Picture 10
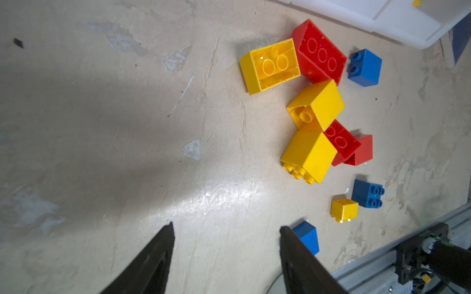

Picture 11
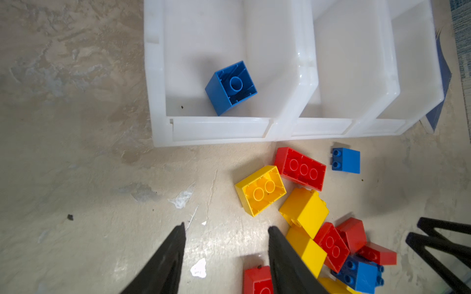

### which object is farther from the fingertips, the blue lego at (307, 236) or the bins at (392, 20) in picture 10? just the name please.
The bins

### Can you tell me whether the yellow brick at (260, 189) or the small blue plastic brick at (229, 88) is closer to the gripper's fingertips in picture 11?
The yellow brick

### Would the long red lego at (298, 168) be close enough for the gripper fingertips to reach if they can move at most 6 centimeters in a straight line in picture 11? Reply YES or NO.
NO

